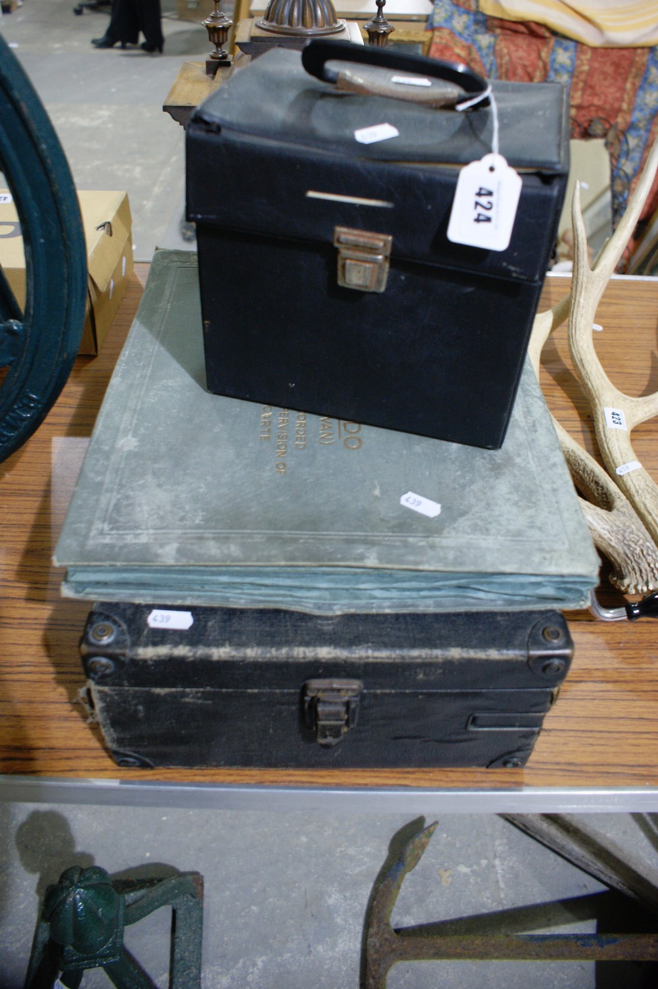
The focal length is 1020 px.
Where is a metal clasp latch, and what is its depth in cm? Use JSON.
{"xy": [331, 708], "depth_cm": 58.7}
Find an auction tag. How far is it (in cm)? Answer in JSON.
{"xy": [485, 204], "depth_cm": 54.2}
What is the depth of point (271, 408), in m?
0.684
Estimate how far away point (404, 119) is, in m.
0.575
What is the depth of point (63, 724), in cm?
64.0
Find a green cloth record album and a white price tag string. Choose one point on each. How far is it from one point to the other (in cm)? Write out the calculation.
Green cloth record album: at (304, 495), depth ≈ 61.8 cm
White price tag string: at (493, 112), depth ≈ 56.4 cm
Offset in the image plane ≈ 23.7 cm
Depth offset = 61.8 - 56.4 = 5.4 cm
Distance = √(offset in the image plane² + depth offset²) = √(23.7² + 5.4²) = 24.3 cm
